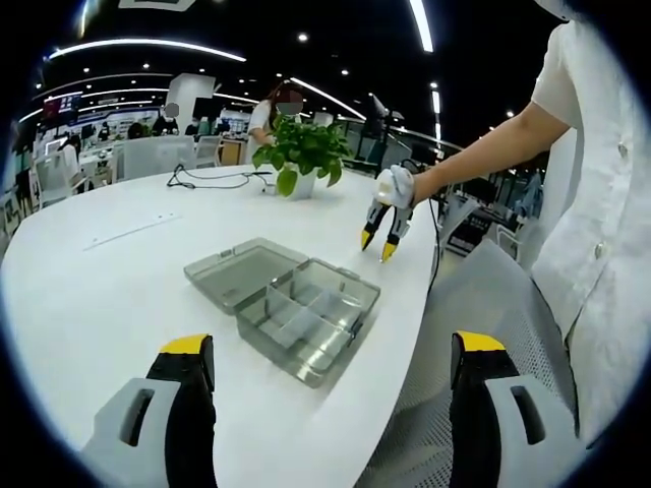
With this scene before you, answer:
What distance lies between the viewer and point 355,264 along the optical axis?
43.0 centimetres

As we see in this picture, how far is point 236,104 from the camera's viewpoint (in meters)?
4.44

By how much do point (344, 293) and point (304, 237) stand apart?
0.695ft

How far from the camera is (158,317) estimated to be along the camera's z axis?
19.4 centimetres

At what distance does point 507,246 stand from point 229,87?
262.32 inches

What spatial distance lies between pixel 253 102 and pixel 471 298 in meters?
6.21

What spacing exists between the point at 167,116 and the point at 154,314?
13.245 feet

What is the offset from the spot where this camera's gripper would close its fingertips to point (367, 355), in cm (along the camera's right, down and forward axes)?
(4.2, 8.0, 12.0)

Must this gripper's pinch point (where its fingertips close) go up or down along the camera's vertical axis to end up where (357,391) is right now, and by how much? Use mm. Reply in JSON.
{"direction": "down", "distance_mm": 100}

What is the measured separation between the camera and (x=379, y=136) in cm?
195.7

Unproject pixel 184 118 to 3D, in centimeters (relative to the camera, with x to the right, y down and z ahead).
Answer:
(-352.1, -299.5, 363.2)

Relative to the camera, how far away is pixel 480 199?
267.5cm

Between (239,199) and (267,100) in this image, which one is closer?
(239,199)

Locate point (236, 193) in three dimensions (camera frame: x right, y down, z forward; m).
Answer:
(-0.326, -0.169, 0.682)

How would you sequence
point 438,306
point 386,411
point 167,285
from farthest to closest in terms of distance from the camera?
point 438,306 → point 167,285 → point 386,411

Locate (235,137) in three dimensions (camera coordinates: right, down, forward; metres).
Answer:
(-2.229, -2.458, 4.255)

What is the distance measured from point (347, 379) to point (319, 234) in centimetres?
36.8

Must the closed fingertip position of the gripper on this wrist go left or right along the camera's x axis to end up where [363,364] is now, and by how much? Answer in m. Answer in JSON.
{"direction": "right", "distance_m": 0.036}

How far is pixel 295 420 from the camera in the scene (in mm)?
145

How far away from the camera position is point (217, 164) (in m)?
2.70

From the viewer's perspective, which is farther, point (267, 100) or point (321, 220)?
point (267, 100)

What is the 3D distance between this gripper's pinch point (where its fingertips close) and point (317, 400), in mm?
113

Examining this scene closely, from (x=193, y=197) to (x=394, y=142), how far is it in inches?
214.95

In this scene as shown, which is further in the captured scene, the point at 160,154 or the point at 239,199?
the point at 160,154

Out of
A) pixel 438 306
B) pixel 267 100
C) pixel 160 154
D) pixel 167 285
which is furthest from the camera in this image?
pixel 267 100

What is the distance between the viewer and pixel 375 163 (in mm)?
2038

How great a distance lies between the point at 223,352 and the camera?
192 mm
